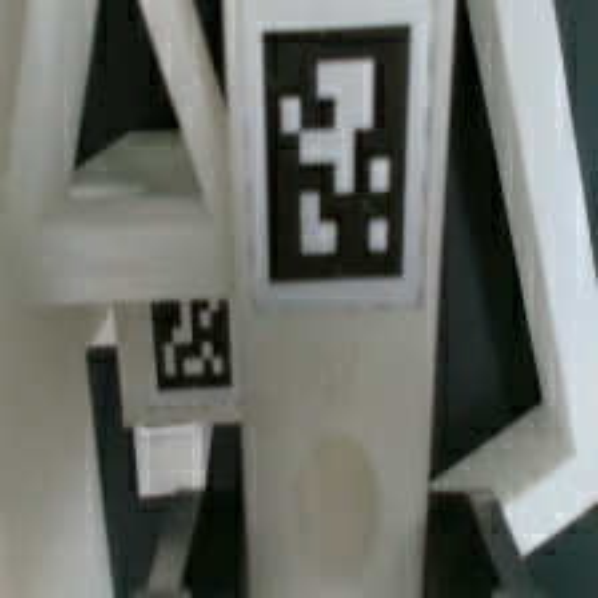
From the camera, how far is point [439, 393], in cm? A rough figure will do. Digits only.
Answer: 23
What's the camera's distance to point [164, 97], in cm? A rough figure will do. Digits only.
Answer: 20
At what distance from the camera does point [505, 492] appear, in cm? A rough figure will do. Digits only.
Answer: 21
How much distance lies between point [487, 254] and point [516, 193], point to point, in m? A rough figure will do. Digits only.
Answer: 0.03
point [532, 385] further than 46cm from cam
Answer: no
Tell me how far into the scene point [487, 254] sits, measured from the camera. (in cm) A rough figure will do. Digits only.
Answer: 21
